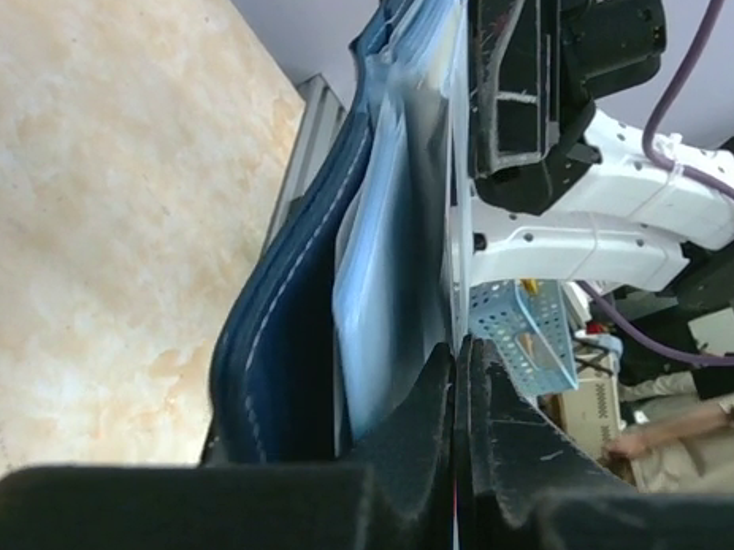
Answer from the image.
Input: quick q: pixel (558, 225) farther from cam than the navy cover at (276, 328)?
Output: yes
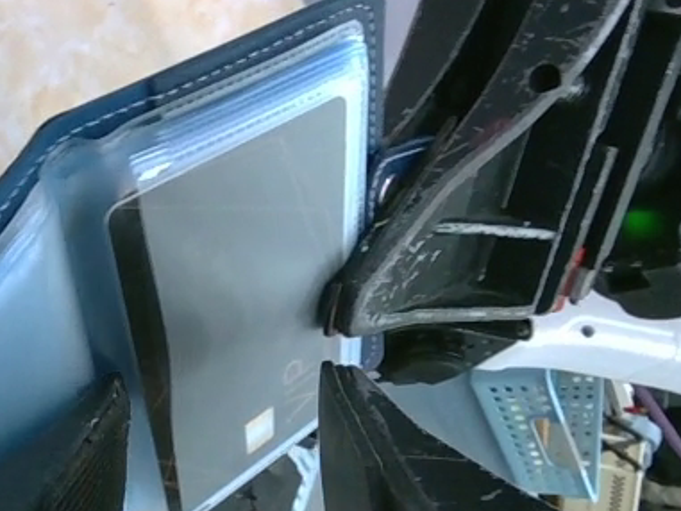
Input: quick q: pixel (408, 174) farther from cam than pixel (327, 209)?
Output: yes
